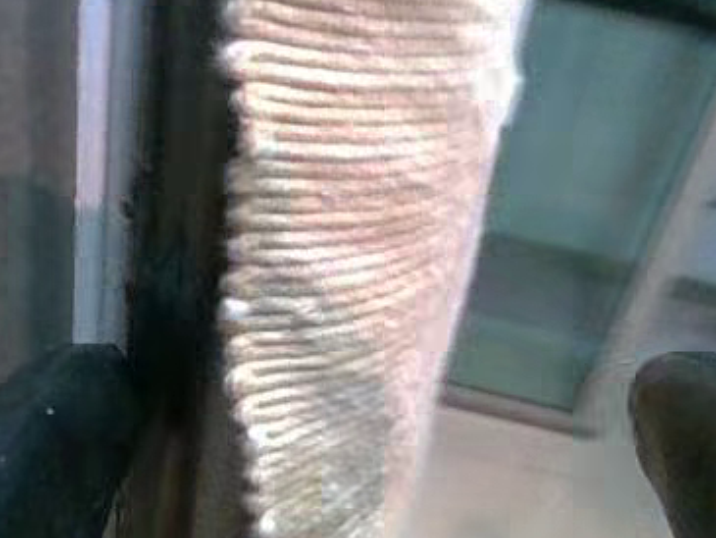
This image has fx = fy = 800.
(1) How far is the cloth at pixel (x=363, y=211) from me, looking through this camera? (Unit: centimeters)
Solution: 8
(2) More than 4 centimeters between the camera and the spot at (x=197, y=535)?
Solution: yep
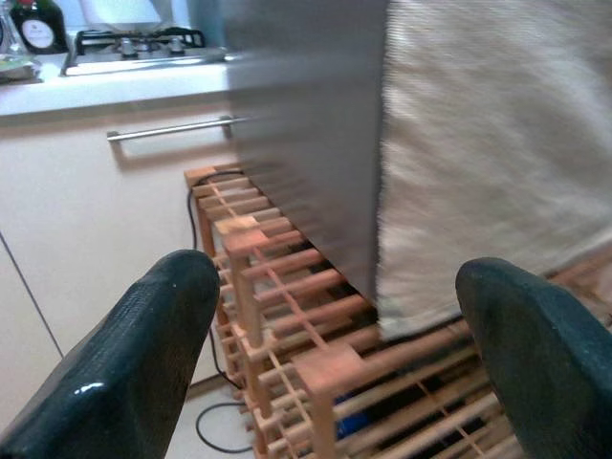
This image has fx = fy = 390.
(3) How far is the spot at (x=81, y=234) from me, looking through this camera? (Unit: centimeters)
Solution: 69
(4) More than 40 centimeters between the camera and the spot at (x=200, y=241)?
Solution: yep
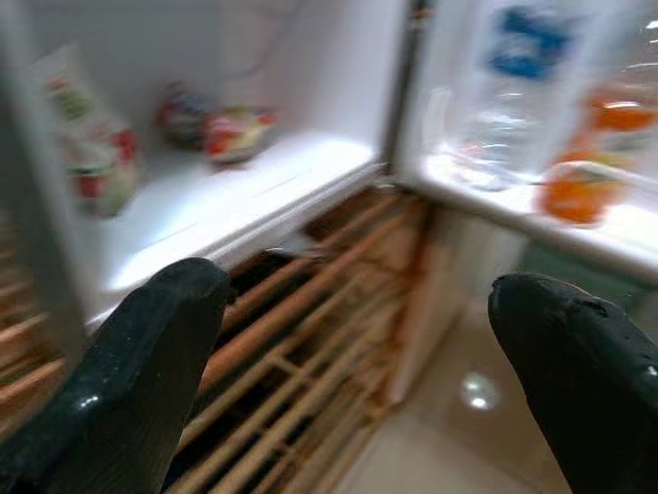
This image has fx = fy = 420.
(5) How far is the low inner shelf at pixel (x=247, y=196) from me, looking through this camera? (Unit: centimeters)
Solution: 40
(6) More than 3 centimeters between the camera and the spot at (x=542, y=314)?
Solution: yep
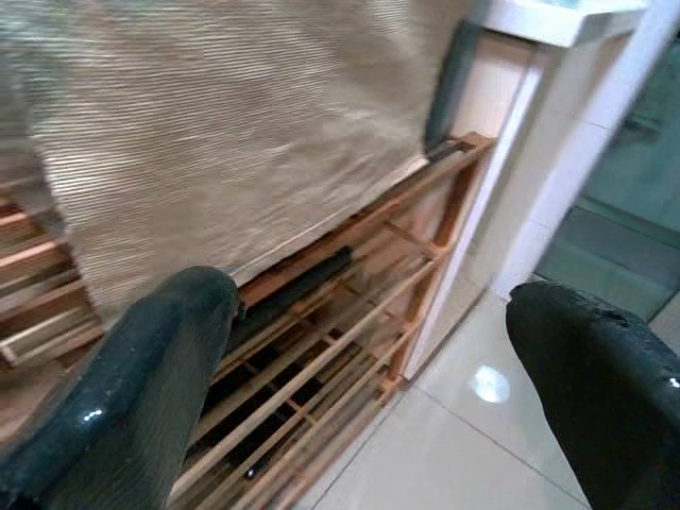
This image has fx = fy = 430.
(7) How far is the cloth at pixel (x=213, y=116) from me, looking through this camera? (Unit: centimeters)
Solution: 20
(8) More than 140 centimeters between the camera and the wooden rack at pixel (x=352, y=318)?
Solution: nope
